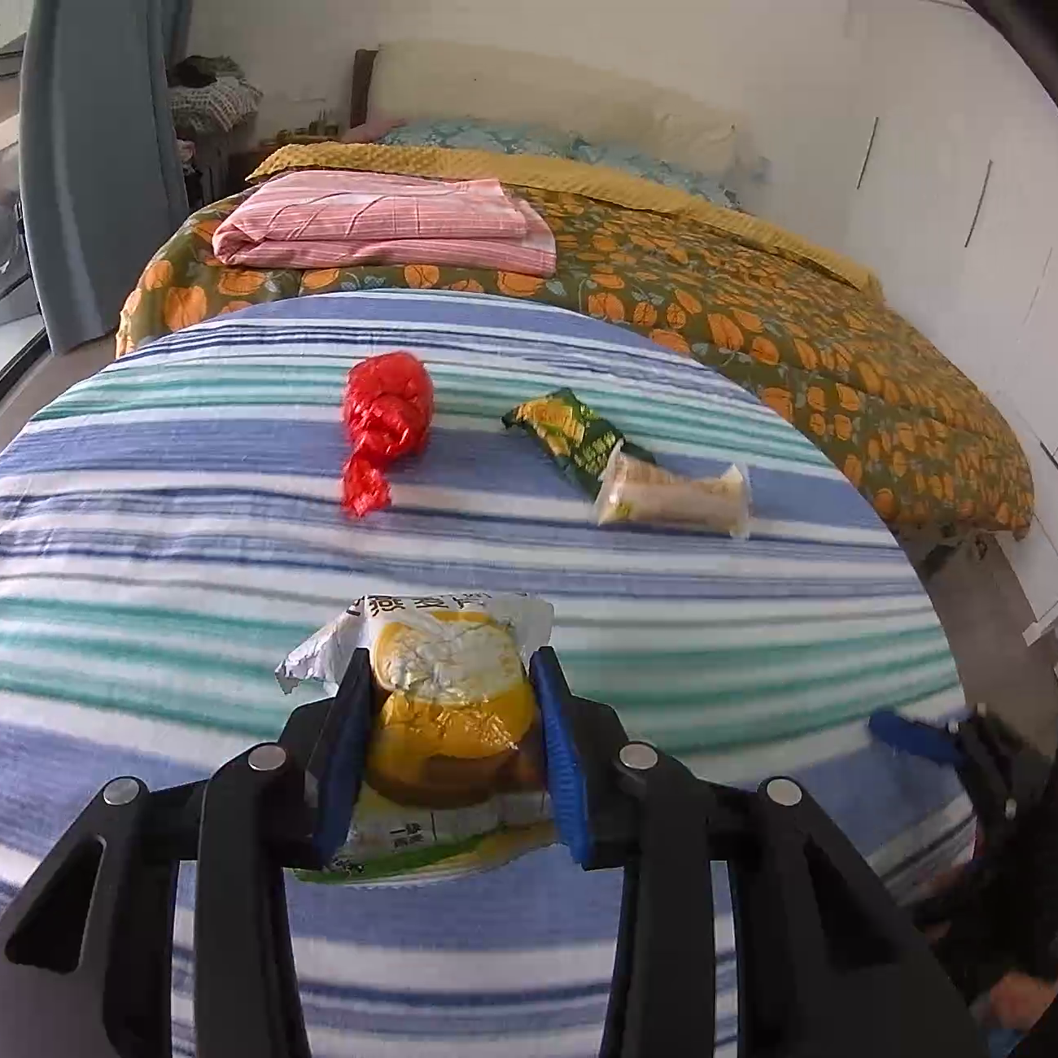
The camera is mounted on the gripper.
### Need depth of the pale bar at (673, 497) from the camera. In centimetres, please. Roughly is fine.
Roughly 24 cm.

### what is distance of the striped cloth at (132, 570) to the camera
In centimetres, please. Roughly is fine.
About 19 cm.

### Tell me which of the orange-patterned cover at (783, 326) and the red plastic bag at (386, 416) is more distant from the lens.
The orange-patterned cover lies farther out.

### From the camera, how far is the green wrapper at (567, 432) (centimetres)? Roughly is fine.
It's 27 cm away.

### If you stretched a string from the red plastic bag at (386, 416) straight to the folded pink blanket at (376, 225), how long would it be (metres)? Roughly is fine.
It comes to 0.31 m.

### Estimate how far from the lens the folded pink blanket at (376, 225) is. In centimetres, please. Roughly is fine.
It's 41 cm away.

